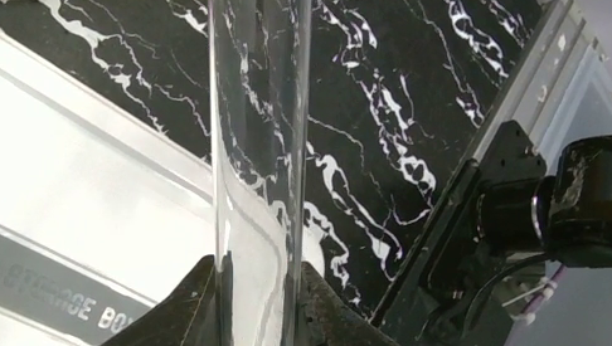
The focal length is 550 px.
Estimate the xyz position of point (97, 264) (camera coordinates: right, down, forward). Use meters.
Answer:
(-0.112, 0.049, 0.281)

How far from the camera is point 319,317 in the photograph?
0.10 meters

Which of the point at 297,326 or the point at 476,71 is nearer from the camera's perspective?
the point at 297,326

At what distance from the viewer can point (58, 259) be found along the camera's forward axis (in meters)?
0.27

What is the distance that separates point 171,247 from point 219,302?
0.635 feet

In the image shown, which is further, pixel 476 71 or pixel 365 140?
pixel 476 71

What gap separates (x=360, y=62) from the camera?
0.44 metres

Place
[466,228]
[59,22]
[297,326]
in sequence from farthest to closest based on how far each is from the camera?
[466,228]
[59,22]
[297,326]

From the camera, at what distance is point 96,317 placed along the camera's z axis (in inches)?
10.87

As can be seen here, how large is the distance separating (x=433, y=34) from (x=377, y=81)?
88 mm

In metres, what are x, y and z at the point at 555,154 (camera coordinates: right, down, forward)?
(0.254, -0.018, 0.575)

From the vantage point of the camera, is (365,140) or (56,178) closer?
(56,178)

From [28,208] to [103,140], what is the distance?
5.5 cm

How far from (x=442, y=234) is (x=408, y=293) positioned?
0.200 feet

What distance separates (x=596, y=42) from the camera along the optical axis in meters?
0.64

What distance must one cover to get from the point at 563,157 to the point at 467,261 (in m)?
0.11

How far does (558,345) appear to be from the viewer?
0.53m

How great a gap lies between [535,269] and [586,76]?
244 millimetres

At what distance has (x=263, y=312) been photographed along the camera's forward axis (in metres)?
0.11

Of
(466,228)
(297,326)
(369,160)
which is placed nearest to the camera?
(297,326)

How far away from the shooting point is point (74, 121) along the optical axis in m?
0.29

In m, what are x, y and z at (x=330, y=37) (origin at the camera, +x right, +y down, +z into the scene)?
(0.018, -0.103, 0.422)

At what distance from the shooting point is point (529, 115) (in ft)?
1.83
